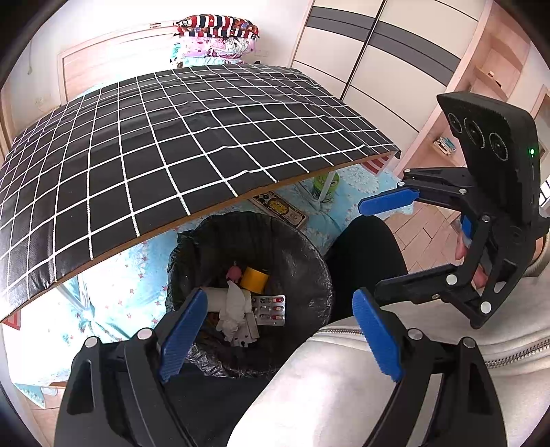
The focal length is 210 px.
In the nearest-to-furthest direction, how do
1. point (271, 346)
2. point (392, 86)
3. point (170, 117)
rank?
point (170, 117)
point (271, 346)
point (392, 86)

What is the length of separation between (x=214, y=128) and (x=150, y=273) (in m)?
0.316

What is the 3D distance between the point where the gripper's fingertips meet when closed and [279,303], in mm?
276

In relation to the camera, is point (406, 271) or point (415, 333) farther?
point (406, 271)

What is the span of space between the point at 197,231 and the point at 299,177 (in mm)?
155

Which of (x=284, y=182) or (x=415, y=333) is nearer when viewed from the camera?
(x=415, y=333)

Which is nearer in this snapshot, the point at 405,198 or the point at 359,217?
the point at 405,198

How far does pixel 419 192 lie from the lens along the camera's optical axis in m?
0.155

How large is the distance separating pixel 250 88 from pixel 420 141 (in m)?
1.508

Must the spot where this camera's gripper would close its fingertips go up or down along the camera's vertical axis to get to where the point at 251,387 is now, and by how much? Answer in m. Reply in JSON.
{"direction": "down", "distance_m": 0.157}

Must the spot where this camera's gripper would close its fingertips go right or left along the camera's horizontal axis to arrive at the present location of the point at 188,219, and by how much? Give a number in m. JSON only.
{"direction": "left", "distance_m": 0.080}

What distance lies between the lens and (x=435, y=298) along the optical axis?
96 millimetres

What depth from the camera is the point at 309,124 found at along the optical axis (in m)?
0.325

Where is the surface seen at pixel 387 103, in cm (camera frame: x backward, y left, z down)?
(-134.6, -89.8, -109.6)

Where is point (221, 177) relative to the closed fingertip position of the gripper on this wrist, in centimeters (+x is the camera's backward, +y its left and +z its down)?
(-7.2, 6.0, -9.2)

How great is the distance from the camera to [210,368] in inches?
8.21

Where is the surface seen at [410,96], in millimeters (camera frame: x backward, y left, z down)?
(-1154, -1026, -1088)

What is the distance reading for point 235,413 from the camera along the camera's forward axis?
191mm

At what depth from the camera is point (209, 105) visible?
288mm

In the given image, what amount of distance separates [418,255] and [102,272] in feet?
5.630

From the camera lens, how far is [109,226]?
140mm

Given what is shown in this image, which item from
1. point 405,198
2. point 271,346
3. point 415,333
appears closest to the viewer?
point 415,333

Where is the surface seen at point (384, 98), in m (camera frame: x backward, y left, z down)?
(-1.343, -0.880, -1.144)

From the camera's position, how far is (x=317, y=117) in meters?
0.352

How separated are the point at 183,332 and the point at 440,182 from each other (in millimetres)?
225

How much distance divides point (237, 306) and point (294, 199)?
359mm

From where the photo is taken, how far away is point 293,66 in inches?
73.55
